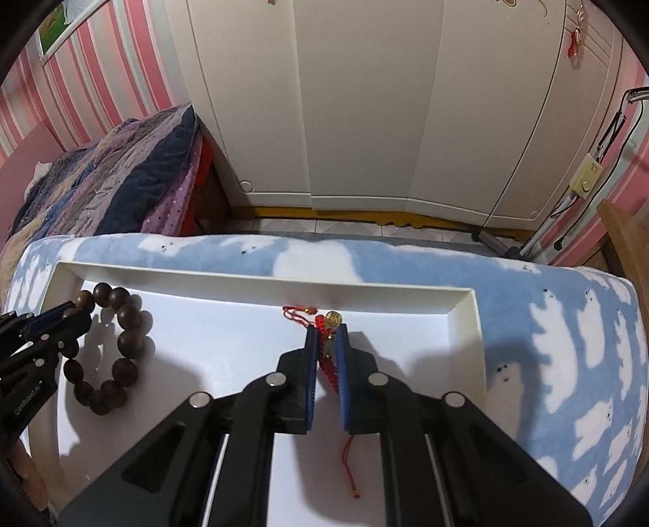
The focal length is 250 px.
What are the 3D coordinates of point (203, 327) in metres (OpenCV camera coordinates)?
(-0.076, 0.038, 0.139)

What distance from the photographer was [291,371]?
0.08 metres

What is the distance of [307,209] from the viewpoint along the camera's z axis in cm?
108.6

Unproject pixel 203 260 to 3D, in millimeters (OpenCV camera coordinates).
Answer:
(-89, -5, 167)

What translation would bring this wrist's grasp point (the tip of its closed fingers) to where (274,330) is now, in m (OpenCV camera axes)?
(-0.030, 0.001, 0.009)

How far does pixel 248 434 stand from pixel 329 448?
0.08 metres

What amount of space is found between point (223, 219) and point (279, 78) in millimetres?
677

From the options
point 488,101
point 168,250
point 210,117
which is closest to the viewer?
point 168,250

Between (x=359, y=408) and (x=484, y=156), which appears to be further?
(x=484, y=156)

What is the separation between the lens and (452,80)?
0.51m

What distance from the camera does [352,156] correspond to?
0.83m

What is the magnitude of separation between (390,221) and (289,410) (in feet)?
3.66

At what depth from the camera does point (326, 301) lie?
13.3 centimetres

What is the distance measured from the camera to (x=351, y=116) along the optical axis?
2.266 ft

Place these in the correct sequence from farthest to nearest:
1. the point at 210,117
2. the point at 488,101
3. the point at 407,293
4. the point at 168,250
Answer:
the point at 210,117 → the point at 488,101 → the point at 168,250 → the point at 407,293

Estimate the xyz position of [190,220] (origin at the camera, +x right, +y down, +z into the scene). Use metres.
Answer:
(-0.448, -0.153, 0.734)

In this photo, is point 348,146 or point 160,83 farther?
point 160,83

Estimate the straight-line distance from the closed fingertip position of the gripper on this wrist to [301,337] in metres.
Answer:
0.02

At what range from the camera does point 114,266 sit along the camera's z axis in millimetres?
125

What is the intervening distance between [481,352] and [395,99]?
0.77 meters

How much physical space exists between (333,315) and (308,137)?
795 millimetres

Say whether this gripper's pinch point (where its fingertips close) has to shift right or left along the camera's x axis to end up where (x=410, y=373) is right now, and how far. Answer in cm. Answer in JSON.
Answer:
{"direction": "right", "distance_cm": 4.6}

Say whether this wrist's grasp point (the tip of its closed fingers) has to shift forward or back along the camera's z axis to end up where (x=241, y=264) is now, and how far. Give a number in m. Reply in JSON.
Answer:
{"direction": "forward", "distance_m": 0.035}

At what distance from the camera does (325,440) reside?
108 millimetres

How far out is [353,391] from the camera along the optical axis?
0.243ft

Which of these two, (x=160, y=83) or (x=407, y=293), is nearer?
(x=407, y=293)

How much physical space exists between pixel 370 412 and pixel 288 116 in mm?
849
